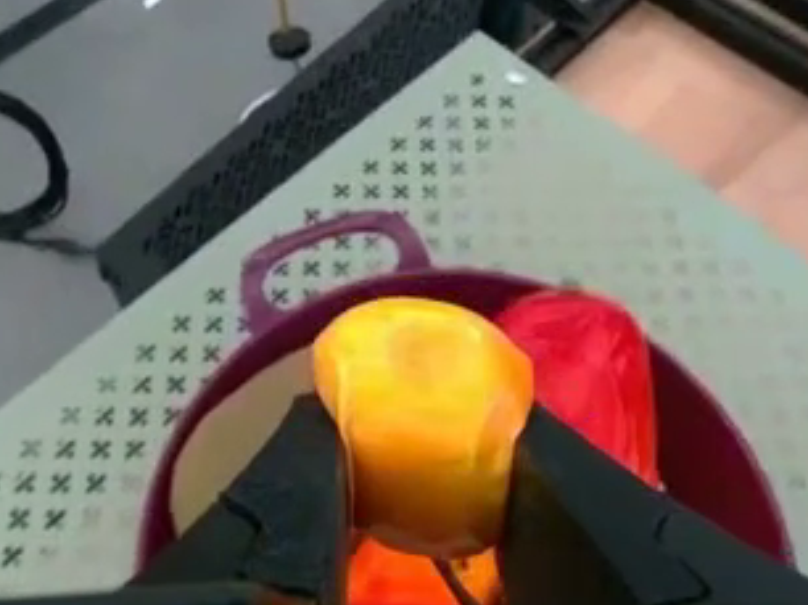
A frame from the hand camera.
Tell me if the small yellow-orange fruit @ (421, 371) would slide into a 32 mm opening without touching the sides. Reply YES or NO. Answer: YES
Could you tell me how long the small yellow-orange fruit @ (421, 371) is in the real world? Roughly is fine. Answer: 28 mm
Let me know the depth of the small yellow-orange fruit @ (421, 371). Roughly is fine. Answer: 92 mm
